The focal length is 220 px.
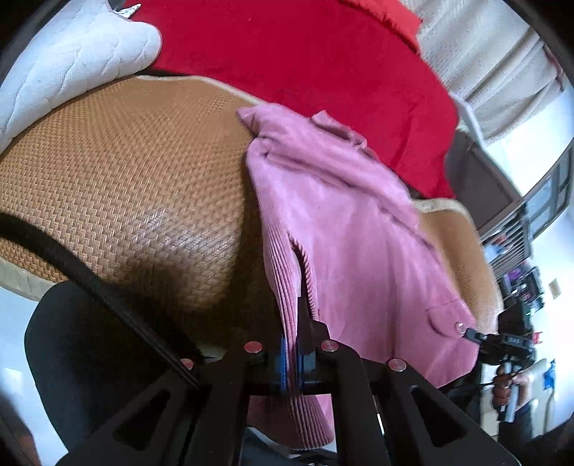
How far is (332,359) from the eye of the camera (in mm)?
70

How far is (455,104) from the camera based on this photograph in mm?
604

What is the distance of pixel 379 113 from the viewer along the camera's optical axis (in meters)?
0.586

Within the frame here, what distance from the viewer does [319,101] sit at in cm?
52.9

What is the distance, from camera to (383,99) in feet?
1.841

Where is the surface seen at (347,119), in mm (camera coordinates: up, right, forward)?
(386, 173, 575)

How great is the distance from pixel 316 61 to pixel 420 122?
0.448m

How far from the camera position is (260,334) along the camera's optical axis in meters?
0.086

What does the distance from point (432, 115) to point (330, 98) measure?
45.7cm

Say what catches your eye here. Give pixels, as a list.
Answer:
- red bed cover (305,54)
- pink corduroy jacket (344,222)
- black cable (90,283)
- woven rattan mat (136,186)

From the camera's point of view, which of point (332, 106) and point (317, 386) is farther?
point (332, 106)

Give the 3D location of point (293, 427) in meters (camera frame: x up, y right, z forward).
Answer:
(-0.077, 0.002, 0.073)

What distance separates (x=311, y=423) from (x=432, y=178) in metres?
0.995

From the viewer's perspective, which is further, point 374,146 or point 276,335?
point 374,146

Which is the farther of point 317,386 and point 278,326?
point 278,326

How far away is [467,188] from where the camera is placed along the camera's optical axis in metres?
0.835

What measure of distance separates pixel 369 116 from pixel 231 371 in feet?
2.439

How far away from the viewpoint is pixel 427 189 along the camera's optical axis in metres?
0.803
